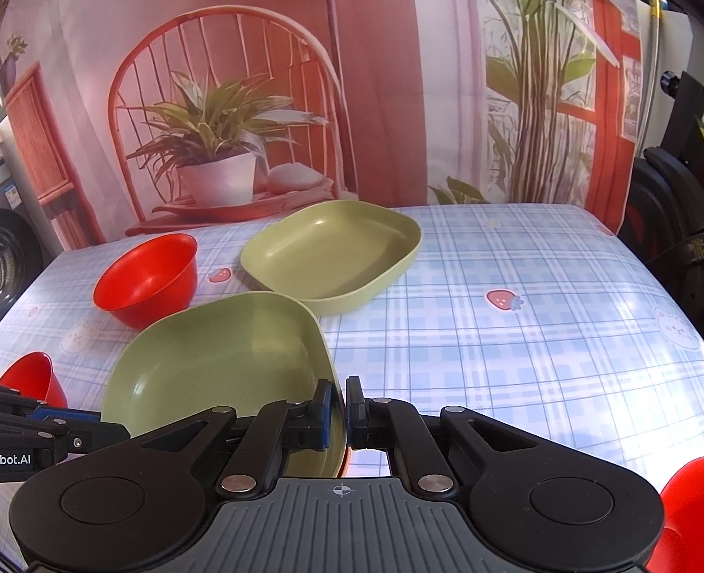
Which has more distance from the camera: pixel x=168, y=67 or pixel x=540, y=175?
pixel x=540, y=175
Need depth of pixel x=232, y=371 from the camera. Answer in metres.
0.19
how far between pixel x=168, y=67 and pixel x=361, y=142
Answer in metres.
0.34
